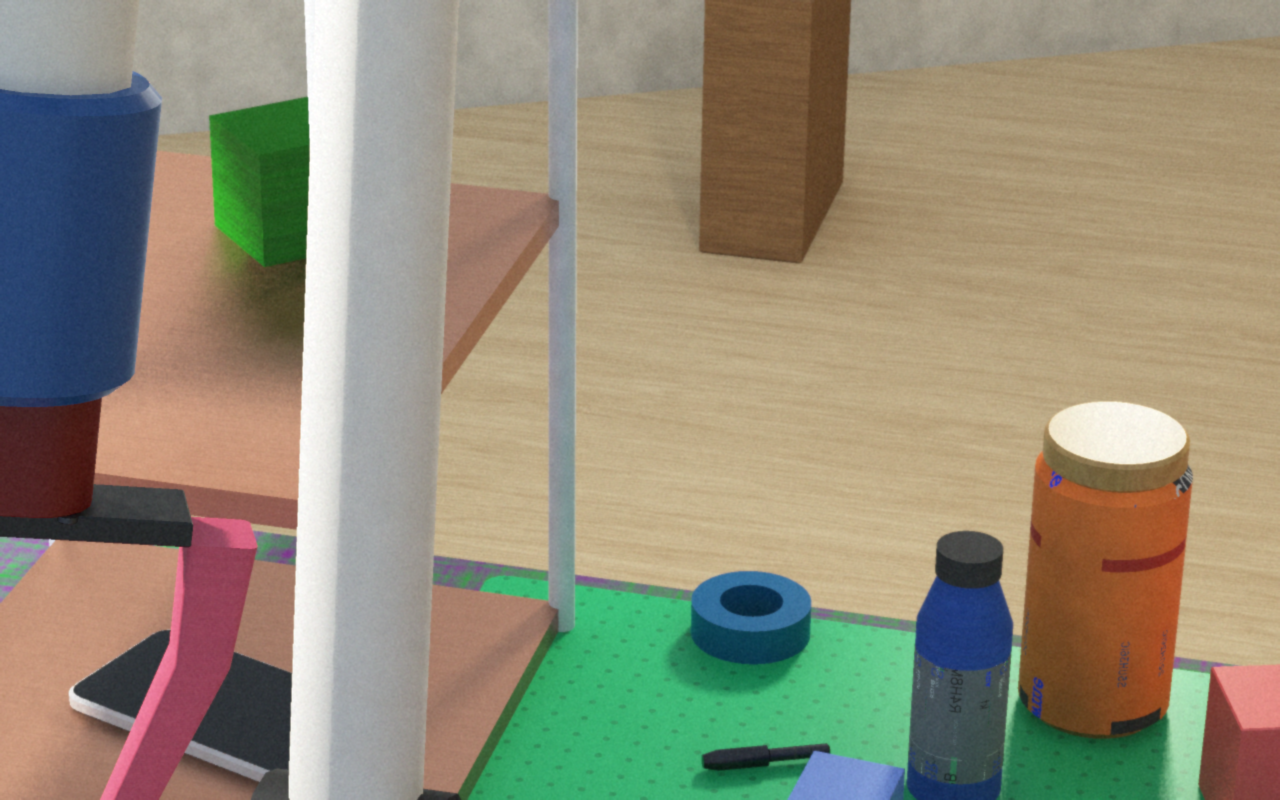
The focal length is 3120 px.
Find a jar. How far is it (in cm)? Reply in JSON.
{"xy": [1105, 569], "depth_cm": 144.5}
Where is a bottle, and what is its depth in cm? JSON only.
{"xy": [961, 674], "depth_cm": 140.3}
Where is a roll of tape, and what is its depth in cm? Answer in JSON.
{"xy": [751, 617], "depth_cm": 155.4}
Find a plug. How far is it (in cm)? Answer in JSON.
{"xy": [757, 756], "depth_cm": 146.1}
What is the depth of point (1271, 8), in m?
5.08
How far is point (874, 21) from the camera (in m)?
4.90
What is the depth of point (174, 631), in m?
0.72
